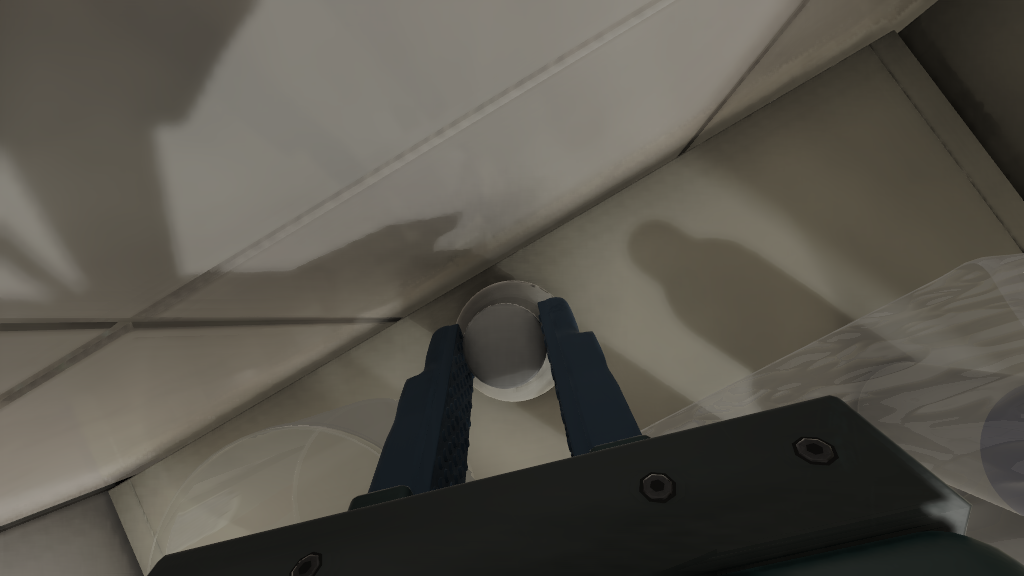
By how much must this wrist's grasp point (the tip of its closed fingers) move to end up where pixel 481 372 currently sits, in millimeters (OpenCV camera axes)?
(-8, 12, -11)

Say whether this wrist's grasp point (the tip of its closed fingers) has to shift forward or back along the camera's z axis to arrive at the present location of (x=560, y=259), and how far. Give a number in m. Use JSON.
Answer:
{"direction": "forward", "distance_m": 0.080}

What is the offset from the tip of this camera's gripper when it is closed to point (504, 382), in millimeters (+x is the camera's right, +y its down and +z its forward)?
(0, 15, -12)

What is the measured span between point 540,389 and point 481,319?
0.046 meters

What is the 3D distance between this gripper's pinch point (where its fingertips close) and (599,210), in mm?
114

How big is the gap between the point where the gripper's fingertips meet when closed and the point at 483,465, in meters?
0.112

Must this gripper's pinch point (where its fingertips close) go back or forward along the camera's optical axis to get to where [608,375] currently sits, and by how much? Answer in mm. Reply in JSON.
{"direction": "back", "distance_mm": 54}

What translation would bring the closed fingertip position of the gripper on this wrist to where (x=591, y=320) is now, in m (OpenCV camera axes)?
(0.047, 0.001, 0.076)

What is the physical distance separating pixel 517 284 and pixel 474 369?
0.152ft

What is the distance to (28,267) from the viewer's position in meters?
0.062

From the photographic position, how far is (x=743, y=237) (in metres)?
0.223

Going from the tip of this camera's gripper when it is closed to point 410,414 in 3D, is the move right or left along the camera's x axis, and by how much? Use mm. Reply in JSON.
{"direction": "left", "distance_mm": 24}

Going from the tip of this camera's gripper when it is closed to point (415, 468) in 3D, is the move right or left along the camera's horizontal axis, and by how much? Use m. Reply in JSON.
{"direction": "left", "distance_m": 0.018}

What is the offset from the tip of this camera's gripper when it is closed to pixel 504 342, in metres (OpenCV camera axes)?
(0.000, 0.001, -0.011)

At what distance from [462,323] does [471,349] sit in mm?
30

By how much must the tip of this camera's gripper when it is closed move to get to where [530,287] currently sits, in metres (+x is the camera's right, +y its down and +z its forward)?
(0.011, -0.018, 0.020)

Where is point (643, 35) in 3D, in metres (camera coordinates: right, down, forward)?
(0.031, -0.060, 0.096)

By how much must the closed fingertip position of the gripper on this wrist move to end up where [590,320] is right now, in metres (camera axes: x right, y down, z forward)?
(0.047, 0.001, 0.076)

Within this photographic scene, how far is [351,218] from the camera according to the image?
0.102 meters

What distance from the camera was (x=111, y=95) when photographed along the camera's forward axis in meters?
0.046
